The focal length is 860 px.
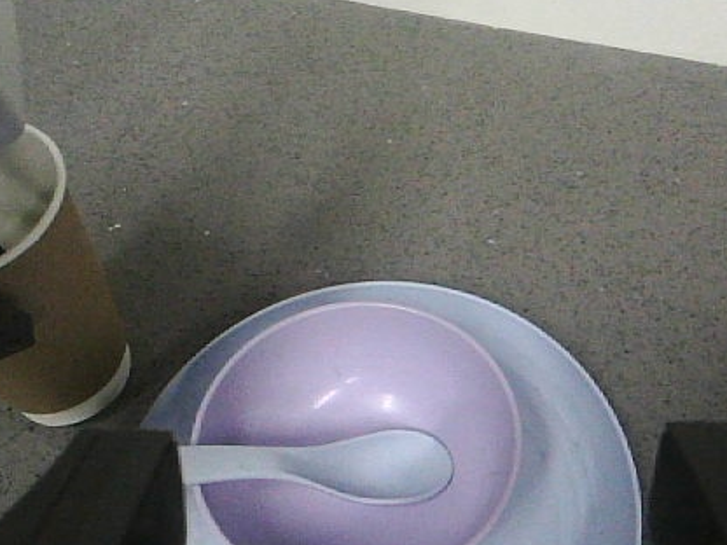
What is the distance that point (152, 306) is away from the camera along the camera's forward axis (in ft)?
1.57

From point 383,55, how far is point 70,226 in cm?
34.3

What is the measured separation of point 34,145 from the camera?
341 mm

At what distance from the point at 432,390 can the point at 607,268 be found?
143mm

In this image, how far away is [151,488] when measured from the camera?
0.321 feet

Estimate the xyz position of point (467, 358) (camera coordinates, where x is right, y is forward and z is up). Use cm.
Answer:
(4.6, 38.0, -3.8)

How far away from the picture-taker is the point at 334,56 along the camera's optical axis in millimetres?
622

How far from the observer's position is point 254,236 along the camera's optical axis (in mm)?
509

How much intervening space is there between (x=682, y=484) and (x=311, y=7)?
614mm

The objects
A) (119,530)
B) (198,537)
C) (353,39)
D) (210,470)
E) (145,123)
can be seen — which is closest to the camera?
(119,530)

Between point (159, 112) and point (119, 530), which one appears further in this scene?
point (159, 112)

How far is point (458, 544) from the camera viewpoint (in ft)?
1.14

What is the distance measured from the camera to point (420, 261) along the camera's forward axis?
0.49m

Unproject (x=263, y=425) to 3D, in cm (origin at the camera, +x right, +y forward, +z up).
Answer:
(-4.4, 39.1, -6.8)

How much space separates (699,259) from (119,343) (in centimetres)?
31.1

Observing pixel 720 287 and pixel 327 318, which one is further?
pixel 720 287

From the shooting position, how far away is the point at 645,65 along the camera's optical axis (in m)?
0.59

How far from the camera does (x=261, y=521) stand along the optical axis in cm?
36.2

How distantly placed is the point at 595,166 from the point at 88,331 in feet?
1.05

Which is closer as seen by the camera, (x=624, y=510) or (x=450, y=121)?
(x=624, y=510)

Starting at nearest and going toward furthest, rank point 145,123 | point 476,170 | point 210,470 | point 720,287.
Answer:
1. point 210,470
2. point 720,287
3. point 476,170
4. point 145,123

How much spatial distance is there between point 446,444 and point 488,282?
0.371ft

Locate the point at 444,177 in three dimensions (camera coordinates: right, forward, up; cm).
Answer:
(5.1, 53.3, 5.9)
